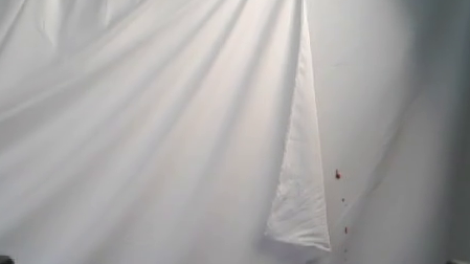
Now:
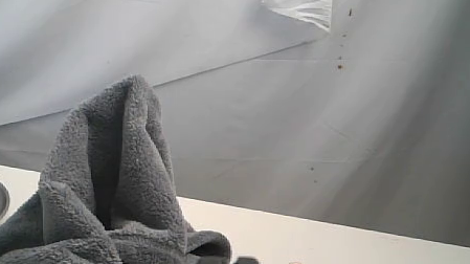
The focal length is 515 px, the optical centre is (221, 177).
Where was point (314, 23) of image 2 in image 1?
[315, 246]
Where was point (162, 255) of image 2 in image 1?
out of view
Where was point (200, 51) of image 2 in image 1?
out of view
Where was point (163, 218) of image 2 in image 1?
out of view
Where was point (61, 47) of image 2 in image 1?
out of view
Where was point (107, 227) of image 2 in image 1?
out of view
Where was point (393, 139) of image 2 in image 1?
out of view
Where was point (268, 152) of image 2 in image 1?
out of view
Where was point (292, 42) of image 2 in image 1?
[298, 263]
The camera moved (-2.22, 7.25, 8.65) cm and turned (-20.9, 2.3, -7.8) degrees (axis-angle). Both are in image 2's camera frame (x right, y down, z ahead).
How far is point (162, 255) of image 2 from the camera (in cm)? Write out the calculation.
Same point in image 1: out of view, so can't triangulate
Estimated depth ~ 41.4 cm
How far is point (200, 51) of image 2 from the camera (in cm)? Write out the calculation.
Same point in image 1: out of view, so can't triangulate
Estimated depth ~ 118.4 cm
